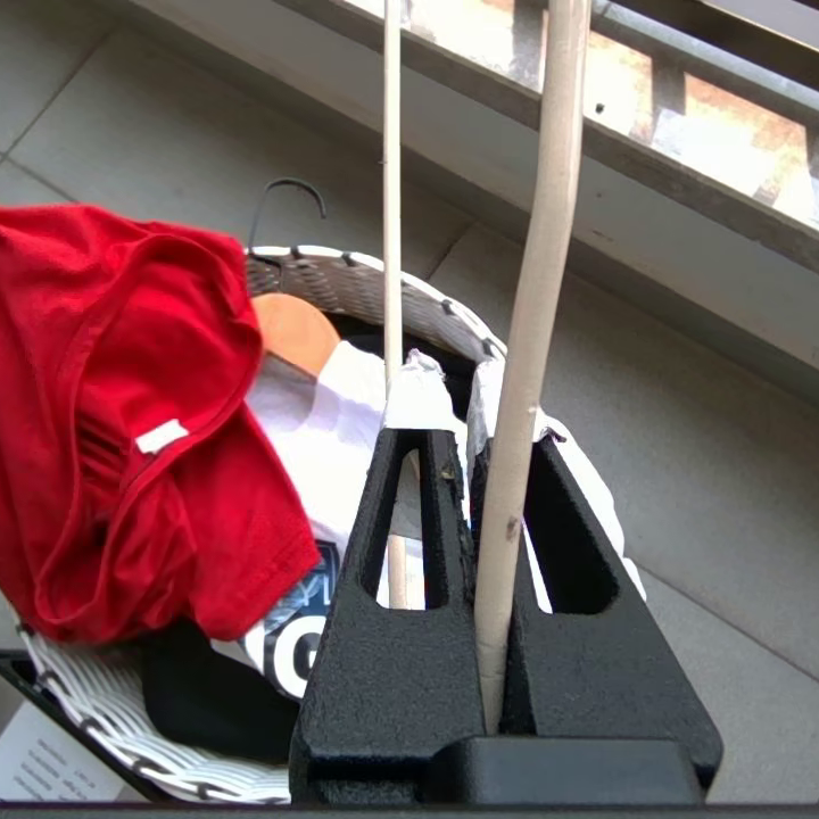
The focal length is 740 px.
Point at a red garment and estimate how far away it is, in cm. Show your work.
Position in the image: (51, 322)
Endpoints: (5, 207), (112, 639)
Size in pixels = √((112 - 5)² + (639 - 207)²) = 445 px
Real size ≈ 24.7 cm
Distance from the camera = focal length × real size / size in pixels = 740 × 24.7 / 445 = 41.1 cm
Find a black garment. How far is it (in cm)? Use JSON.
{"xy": [217, 709], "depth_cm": 45.5}
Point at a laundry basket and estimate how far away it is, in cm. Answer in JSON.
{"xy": [329, 276], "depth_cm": 51.1}
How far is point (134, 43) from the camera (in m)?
1.004
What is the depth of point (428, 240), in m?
0.862
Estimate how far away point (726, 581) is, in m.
0.720
